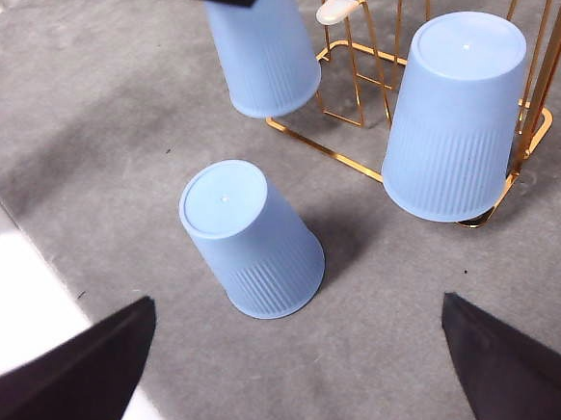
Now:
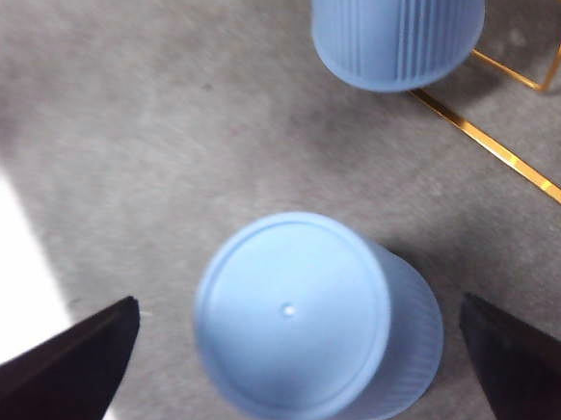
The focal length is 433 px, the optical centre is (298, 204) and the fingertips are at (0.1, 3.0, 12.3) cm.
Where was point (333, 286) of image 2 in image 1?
[244, 185]
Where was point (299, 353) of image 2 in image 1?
[228, 212]
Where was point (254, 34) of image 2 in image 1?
[197, 117]
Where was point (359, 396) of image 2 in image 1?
[253, 222]
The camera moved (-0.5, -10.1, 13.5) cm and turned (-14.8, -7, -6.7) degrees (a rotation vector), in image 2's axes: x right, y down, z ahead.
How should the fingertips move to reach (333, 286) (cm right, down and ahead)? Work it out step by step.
Same point in image 1: (244, 185)
Lens distortion: small
Corrected for the turn = (244, 185) rotated by (14.8, 7, 6.7) degrees = (305, 66)
Disparity in y = 66 − 286 = -220 px
Pixels from centre = 66 − 204 = -138 px
Depth = (focal length × move down − pixels from centre × move ahead) / disparity = (433 × (-10.1) − (-138) × 13.5) / (-220) = (-4373.3 − (-1863)) / (-220) = -2510.3 / (-220) = 11.4 cm
Right of the camera = (x − centre x) × depth / focal length = (333 − 298) × 11.4 / 433 = 0.9 cm
Down from the camera = (y − centre y) × depth / focal length = (286 − 204) × 11.4 / 433 = 2.2 cm
Offset = (right, down, depth) − fingertips = (0.9, 2.2, 11.4) − (0.1, 3.0, 12.3) = (0.8, -0.8, -0.9) cm
Between the fingers? maybe
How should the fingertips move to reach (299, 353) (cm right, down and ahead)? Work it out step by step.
Same point in image 1: (228, 212)
Lens distortion: small
Corrected for the turn = (228, 212) rotated by (14.8, 7, 6.7) degrees = (287, 93)
Disparity in y = 93 − 353 = -260 px
Pixels from centre = 93 − 204 = -111 px
Depth = (focal length × move down − pixels from centre × move ahead) / disparity = (433 × (-10.1) − (-111) × 13.5) / (-260) = (-4373.3 − (-1498.5)) / (-260) = -2874.8 / (-260) = 11.1 cm
Right of the camera = (x − centre x) × depth / focal length = (299 − 298) × 11.1 / 433 = 0.0 cm
Down from the camera = (y − centre y) × depth / focal length = (353 − 204) × 11.1 / 433 = 3.8 cm
Offset = (right, down, depth) − fingertips = (0.0, 3.8, 11.1) − (0.1, 3.0, 12.3) = (-0.1, 0.8, -1.2) cm
Between the fingers? yes
